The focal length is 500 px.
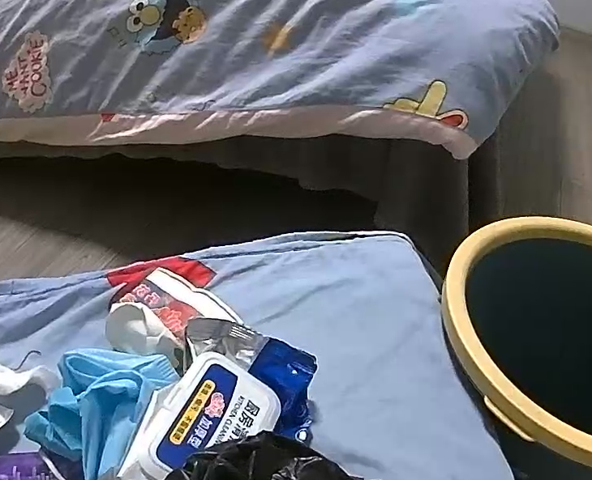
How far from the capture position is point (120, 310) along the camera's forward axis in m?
0.342

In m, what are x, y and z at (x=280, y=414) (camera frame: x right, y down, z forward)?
(-0.010, 0.107, 0.294)

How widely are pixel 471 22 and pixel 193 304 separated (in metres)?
0.364

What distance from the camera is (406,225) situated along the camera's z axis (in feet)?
2.101

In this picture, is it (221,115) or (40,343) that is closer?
(40,343)

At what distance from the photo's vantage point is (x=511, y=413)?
275 millimetres

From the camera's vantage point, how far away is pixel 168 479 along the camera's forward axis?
20.6cm

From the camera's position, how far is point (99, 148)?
841 mm

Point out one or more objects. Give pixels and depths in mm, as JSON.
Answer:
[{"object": "matching blue cover", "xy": [382, 346], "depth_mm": 351}, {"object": "bed", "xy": [203, 6], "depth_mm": 636}]

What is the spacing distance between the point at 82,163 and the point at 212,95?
2.086 feet

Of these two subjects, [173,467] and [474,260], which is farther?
[474,260]

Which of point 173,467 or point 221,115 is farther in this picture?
point 221,115

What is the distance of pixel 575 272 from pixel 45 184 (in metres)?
1.082

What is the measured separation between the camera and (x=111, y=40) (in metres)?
0.712

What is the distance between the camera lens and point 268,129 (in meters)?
0.583

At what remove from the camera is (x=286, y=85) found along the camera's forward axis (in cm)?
56.4

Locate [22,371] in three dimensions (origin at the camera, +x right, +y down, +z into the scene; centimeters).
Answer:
(-21.9, 9.4, 34.4)

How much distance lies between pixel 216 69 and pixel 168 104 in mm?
95
